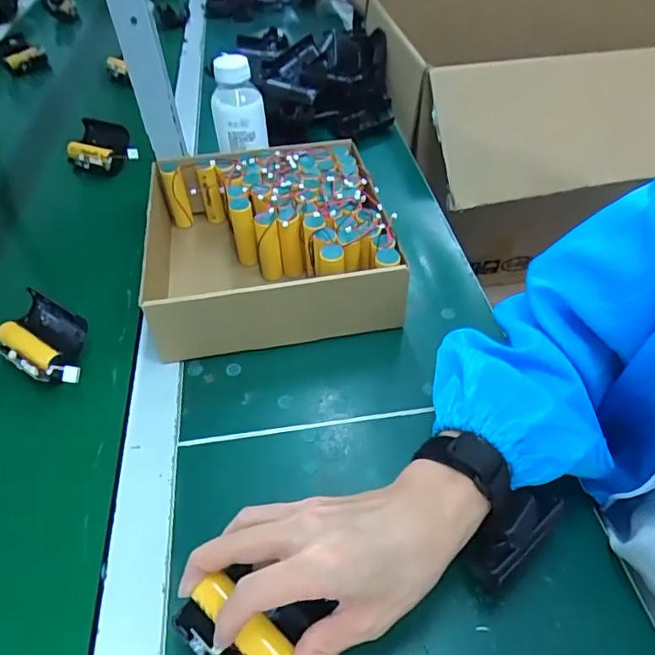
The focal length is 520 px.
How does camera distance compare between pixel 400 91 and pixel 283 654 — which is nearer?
pixel 283 654

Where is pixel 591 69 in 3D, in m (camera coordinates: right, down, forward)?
(0.338, -0.331, 0.661)

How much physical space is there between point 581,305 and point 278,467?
9.75 inches

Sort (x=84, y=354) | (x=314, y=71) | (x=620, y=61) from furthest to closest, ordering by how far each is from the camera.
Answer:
(x=314, y=71) → (x=620, y=61) → (x=84, y=354)

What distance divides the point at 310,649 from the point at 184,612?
81 mm

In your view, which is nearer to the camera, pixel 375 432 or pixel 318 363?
pixel 375 432

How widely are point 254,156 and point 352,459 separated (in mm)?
348

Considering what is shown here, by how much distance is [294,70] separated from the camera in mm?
827

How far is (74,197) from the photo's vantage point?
1195 millimetres

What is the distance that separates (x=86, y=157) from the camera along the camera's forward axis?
71.3cm

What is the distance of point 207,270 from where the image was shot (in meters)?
0.569

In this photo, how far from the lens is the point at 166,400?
1.445 ft

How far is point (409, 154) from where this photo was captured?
28.87 inches

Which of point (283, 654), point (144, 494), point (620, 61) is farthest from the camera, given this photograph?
point (620, 61)

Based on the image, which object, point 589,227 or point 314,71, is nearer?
point 589,227

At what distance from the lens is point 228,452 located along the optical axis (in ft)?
1.348

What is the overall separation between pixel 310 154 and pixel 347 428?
315 millimetres

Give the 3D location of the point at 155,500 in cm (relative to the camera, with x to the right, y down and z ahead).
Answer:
(-12.7, 12.8, 38.1)

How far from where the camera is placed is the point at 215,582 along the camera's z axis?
287 millimetres

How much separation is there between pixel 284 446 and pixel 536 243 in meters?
0.646

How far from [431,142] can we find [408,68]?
22.7 centimetres

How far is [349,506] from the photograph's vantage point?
0.941 feet

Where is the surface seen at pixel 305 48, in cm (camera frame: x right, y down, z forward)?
(-3.6, -44.6, 82.4)
